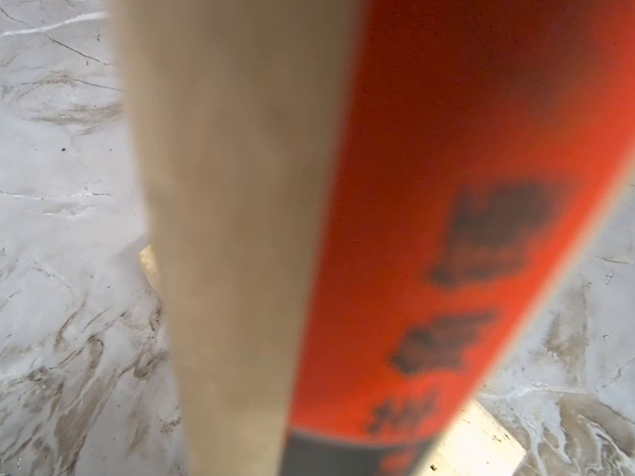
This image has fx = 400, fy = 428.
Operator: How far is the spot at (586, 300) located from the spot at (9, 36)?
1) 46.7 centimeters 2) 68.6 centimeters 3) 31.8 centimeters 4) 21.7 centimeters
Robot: 1
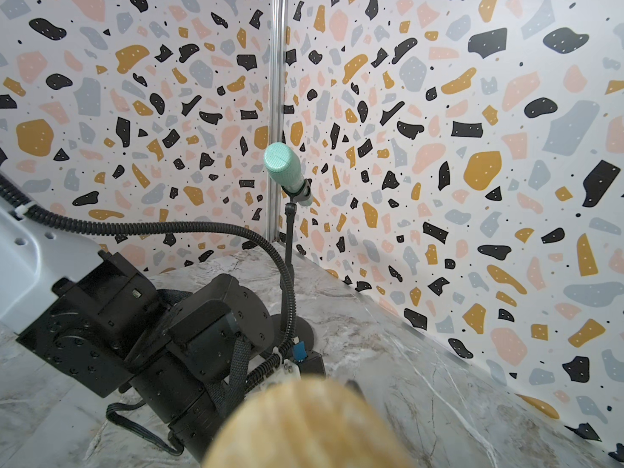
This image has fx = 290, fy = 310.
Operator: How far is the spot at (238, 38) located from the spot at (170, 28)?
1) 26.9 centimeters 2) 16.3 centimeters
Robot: 2
